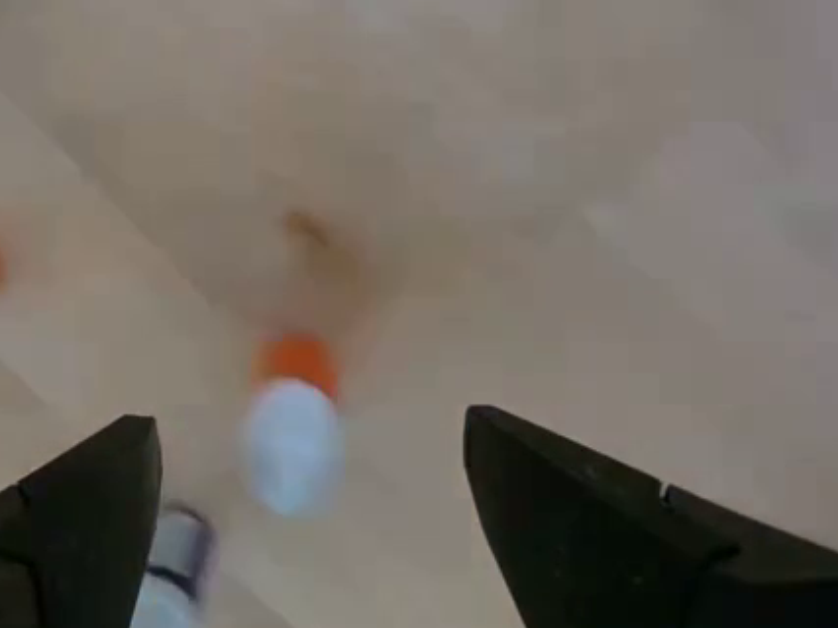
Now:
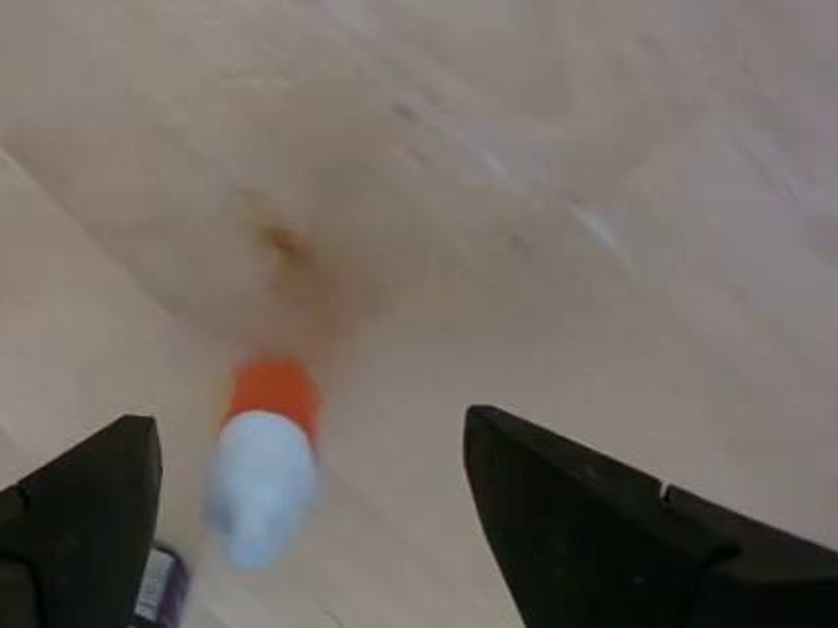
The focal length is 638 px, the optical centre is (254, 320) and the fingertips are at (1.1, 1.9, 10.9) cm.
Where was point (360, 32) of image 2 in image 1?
[382, 34]
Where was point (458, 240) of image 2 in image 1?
[471, 231]
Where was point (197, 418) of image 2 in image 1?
[225, 391]
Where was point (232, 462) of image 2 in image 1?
[264, 425]
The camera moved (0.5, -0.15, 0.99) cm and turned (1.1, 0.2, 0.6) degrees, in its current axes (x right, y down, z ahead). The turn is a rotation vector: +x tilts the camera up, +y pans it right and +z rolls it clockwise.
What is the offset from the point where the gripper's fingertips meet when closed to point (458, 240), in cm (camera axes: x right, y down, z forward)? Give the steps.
In image 1: (471, 231)
Lens distortion: small
Corrected for the turn = (471, 231) rotated by (-1.1, -0.2, -0.6) degrees = (467, 241)
Parallax in x = 467 − 458 = 9 px, too small to triangulate
Estimated depth ≈ 11.5 cm
Right of the camera = (x − centre x) × depth ÷ focal length = (458 − 254) × 11.5 ÷ 638 = 3.7 cm
Down from the camera = (y − centre y) × depth ÷ focal length = (240 − 320) × 11.5 ÷ 638 = -1.4 cm
Offset = (right, down, depth) − fingertips = (3.7, -1.4, 11.5) − (1.1, 1.9, 10.9) = (2.6, -3.3, 0.6) cm
If I closed now, would that point be between the fingertips? no
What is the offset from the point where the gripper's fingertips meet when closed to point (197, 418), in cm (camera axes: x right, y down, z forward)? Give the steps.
In image 1: (225, 391)
Lens distortion: small
Corrected for the turn = (225, 391) rotated by (-1.1, -0.2, -0.6) degrees = (224, 404)
Parallax in x = 224 − 197 = 27 px
Pixels from centre = 224 − 254 = -30 px
Depth = (focal length × move right − pixels from centre × move ahead) ÷ parallax = (638 × 0.5 − (-30) × 0.99) ÷ 27 = (319 − (-29.7)) ÷ 27 = 348.7 ÷ 27 = 12.9 cm
Right of the camera = (x − centre x) × depth ÷ focal length = (197 − 254) × 12.9 ÷ 638 = -1.2 cm
Down from the camera = (y − centre y) × depth ÷ focal length = (418 − 320) × 12.9 ÷ 638 = 2.0 cm
Offset = (right, down, depth) − fingertips = (-1.2, 2.0, 12.9) − (1.1, 1.9, 10.9) = (-2.3, 0.1, 2.0) cm
If I closed now, would that point be between the fingertips? no
